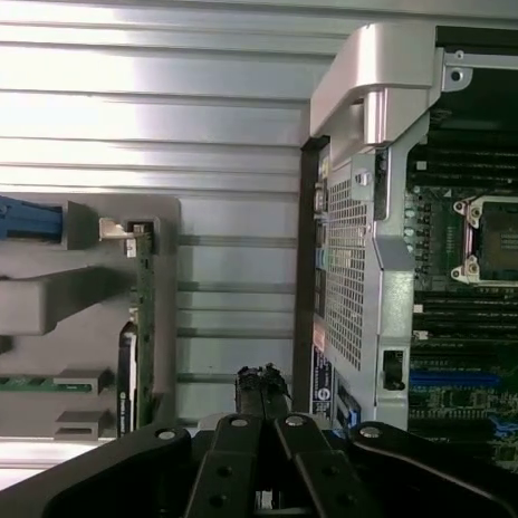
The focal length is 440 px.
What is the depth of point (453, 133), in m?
0.358
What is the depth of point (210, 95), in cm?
37.4
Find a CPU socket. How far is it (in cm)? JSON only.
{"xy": [512, 232], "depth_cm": 36.4}
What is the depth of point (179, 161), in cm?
37.6
